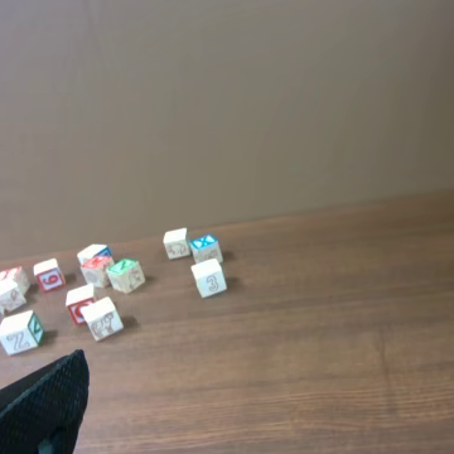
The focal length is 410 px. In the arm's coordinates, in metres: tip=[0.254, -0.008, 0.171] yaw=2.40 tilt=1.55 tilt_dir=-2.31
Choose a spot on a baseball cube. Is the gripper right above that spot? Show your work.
Baseball cube: pixel (20, 332)
Going straight down, the gripper lands: below the picture
Gap right in the picture ~ -0.306 m
Gap up in the picture ~ 0.260 m
Picture right, in the arm's axes = (cos(yaw), sin(yaw)) = (cos(2.40), sin(2.40)) = (-0.737, 0.675)
Picture up, in the arm's axes = (-sin(yaw), cos(yaw)) = (-0.675, -0.737)
Move = gap right * picture right + gap up * picture up = -0.306 * (-0.737, 0.675) + 0.260 * (-0.675, -0.737) = (0.050, -0.398) m
Target = tip + move = (0.254, -0.008) + (0.050, -0.398) = (0.304, -0.406) m
Length of the move = sqrt(0.050**2 + (-0.398)**2) = 0.401 m
Lined up (within 0.02 m)? 0.401 >= 0.02, so no
